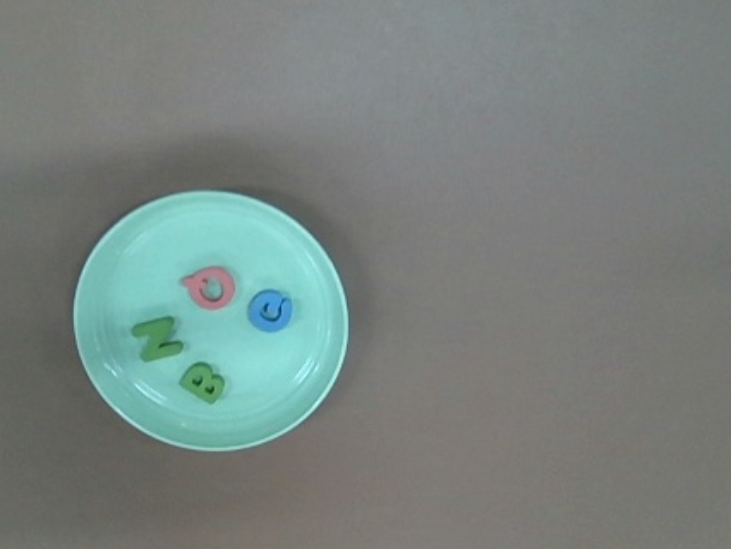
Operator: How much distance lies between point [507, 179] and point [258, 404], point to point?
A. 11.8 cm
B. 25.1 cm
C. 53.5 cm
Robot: B
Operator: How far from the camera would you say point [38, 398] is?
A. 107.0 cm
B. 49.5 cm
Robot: B
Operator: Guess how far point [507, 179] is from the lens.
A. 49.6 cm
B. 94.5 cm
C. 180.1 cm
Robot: A
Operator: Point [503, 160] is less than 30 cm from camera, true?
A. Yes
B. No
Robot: B
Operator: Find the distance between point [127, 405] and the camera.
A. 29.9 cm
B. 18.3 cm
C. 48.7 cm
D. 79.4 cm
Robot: C
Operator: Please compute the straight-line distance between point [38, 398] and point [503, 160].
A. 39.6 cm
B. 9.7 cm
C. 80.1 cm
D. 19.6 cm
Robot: A
